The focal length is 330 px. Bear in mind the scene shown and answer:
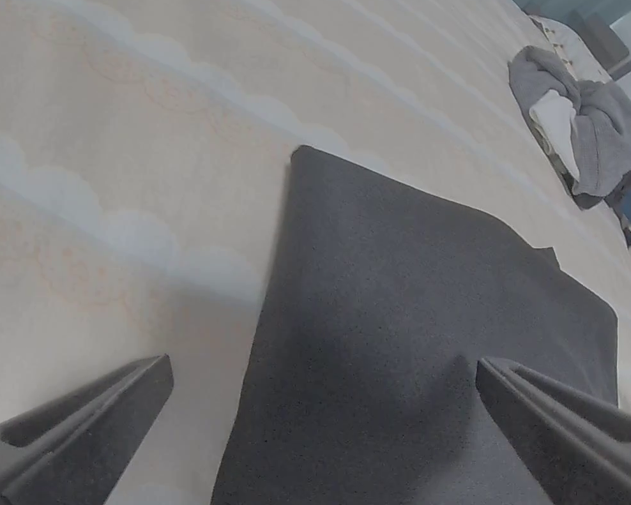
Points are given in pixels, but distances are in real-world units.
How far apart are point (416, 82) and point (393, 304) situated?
171mm

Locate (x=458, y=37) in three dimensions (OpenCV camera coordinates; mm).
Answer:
(164, -240, 310)

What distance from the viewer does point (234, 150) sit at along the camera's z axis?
12.3 cm

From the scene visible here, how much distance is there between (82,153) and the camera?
9.3 centimetres

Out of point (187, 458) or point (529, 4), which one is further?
point (529, 4)

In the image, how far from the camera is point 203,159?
11.5cm

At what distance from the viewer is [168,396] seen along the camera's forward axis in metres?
0.09

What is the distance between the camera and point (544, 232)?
0.25 metres

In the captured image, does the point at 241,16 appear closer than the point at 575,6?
Yes

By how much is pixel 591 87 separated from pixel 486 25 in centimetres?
19.5

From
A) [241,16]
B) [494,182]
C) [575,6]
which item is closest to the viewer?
[241,16]

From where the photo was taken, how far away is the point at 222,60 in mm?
132

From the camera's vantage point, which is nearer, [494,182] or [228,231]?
[228,231]

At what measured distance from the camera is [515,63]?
0.36 m

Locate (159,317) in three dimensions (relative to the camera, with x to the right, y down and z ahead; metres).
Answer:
(-0.046, 0.020, 0.094)

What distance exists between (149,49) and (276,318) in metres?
0.12

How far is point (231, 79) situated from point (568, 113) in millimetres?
387

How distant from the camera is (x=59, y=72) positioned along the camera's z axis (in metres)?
0.09

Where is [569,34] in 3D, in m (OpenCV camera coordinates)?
(0.866, -0.706, 0.792)

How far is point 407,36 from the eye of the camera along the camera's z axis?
0.24 meters

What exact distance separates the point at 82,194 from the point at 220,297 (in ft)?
0.18

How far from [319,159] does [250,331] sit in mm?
76

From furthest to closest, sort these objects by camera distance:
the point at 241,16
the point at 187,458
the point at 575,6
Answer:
the point at 575,6 → the point at 241,16 → the point at 187,458
